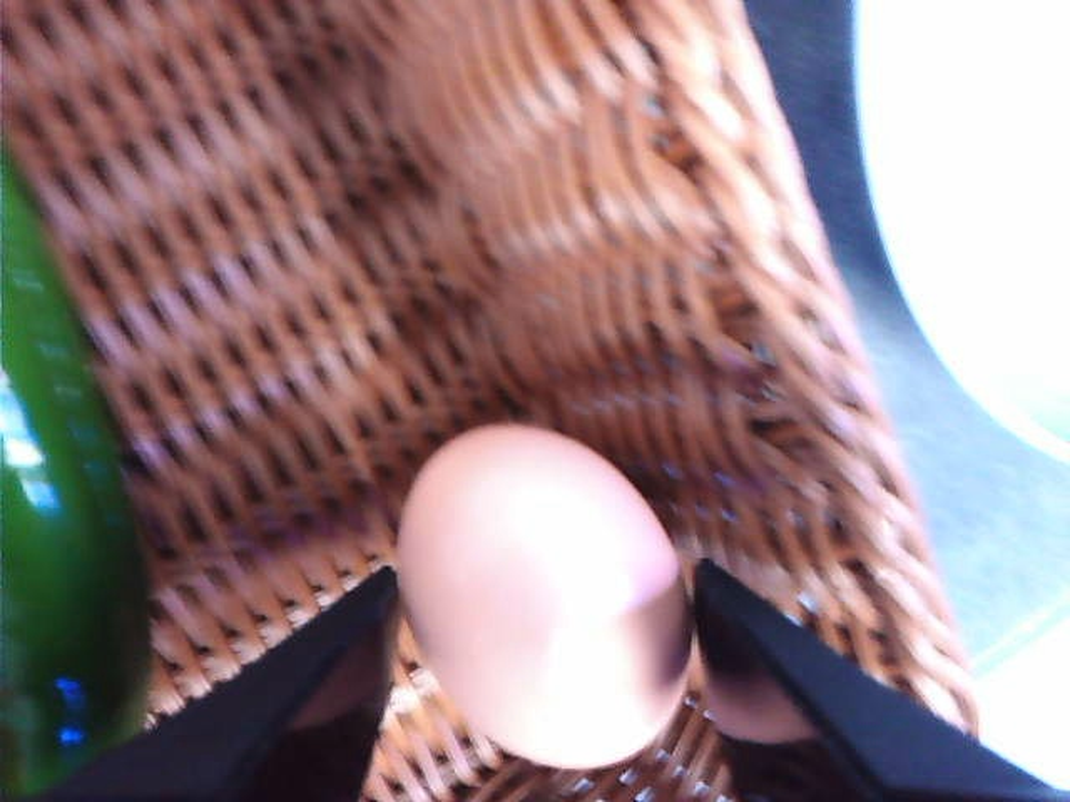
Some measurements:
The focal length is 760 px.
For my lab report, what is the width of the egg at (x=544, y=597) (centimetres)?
4.0 cm.
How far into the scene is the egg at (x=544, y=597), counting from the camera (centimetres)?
10.3 cm.
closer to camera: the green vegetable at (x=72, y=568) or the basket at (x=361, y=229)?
The green vegetable.
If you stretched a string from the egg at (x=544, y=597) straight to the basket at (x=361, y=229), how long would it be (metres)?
0.071 m.
